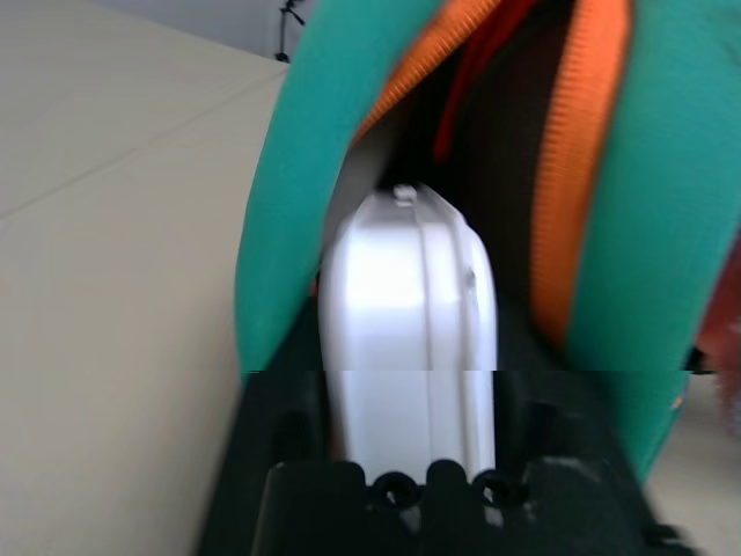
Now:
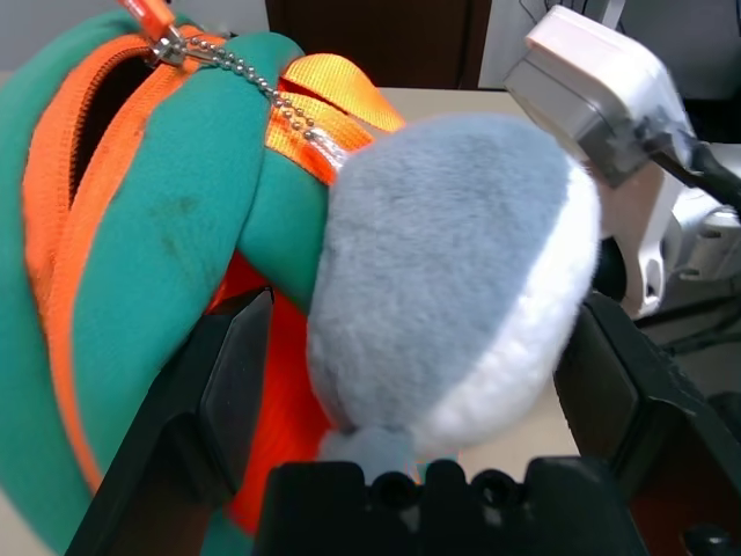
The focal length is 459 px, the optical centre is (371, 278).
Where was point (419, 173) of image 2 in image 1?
out of view
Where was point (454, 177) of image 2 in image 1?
out of view
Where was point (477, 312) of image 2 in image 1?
out of view
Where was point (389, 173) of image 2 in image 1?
out of view
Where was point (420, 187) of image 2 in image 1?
out of view
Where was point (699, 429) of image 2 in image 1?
on the gripper
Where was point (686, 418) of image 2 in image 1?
on the gripper
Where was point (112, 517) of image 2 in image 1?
on the gripper
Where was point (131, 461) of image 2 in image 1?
on the gripper
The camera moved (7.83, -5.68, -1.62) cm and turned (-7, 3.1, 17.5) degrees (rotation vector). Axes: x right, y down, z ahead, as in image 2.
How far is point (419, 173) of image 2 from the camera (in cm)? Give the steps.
Match in image 1: out of view, so can't triangulate
Depth ≈ 10.3 cm
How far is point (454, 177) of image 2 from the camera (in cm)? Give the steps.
Match in image 1: out of view, so can't triangulate
Depth ≈ 10.0 cm
